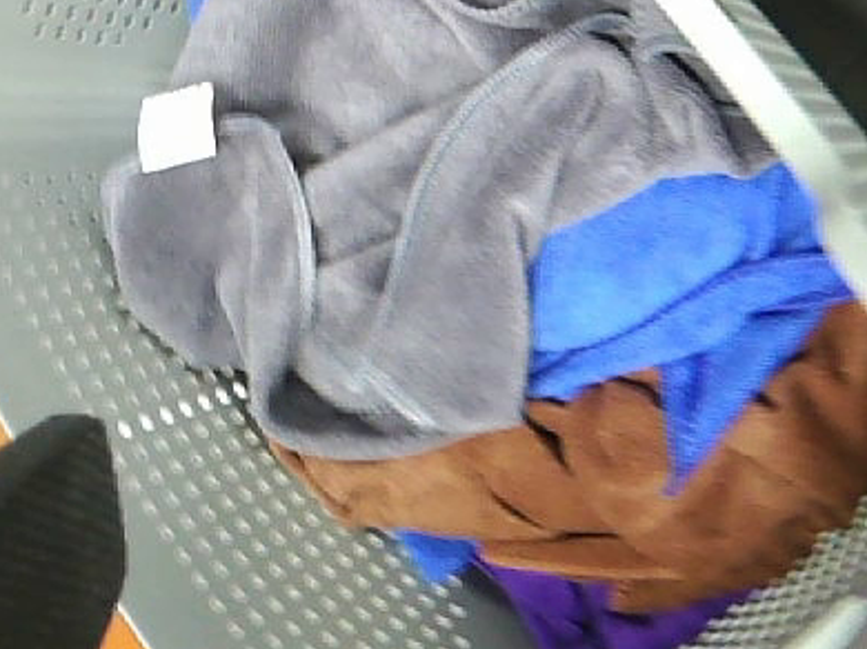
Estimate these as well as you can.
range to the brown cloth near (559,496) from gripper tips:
29.8cm.
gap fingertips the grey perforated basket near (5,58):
42.4cm.
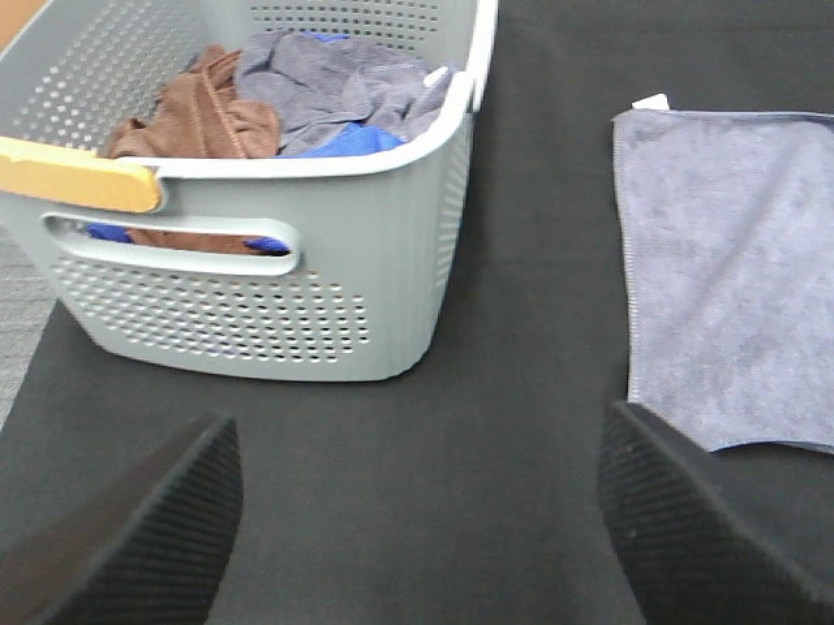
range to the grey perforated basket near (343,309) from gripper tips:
22.1cm.
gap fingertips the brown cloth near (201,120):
41.6cm.
